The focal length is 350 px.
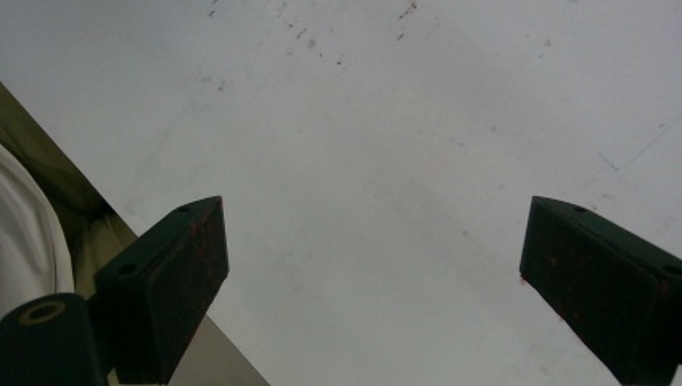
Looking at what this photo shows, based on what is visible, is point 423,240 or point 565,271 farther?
point 423,240

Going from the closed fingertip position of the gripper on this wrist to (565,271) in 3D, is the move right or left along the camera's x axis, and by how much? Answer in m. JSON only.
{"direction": "right", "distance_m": 0.045}

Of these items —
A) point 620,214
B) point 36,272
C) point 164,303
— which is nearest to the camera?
point 164,303

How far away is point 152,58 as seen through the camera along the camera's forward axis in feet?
0.87

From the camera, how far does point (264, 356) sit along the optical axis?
0.26 metres

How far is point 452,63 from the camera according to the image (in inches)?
9.26

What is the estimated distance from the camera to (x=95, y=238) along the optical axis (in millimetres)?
424

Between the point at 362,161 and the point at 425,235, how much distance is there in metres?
0.07

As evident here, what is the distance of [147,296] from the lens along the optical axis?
0.198ft

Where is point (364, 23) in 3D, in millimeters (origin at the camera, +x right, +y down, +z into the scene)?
(17, -120, 244)

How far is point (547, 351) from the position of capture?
22.7 centimetres

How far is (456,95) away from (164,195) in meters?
0.23

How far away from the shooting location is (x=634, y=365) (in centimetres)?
6.6

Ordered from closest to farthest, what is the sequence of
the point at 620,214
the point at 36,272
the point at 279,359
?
1. the point at 620,214
2. the point at 279,359
3. the point at 36,272

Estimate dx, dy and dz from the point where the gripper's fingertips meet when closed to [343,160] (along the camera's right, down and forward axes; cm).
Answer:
(-0.6, -3.2, 13.4)

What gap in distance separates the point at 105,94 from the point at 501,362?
0.35m

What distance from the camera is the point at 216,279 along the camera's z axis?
0.298 feet

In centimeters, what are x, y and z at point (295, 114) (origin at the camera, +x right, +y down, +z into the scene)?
(-3.2, -5.7, 25.1)

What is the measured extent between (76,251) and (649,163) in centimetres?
55.9

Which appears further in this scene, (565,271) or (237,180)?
(237,180)

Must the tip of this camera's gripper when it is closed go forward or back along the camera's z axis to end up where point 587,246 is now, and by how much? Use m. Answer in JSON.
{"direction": "back", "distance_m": 0.037}

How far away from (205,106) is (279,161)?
0.07m

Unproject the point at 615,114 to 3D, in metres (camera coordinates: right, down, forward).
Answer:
(0.176, -0.050, 0.220)

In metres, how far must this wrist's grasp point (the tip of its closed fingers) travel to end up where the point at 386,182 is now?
0.13

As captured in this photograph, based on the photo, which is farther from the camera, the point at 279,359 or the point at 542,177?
the point at 279,359

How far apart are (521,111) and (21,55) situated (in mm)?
387

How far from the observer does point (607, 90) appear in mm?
221
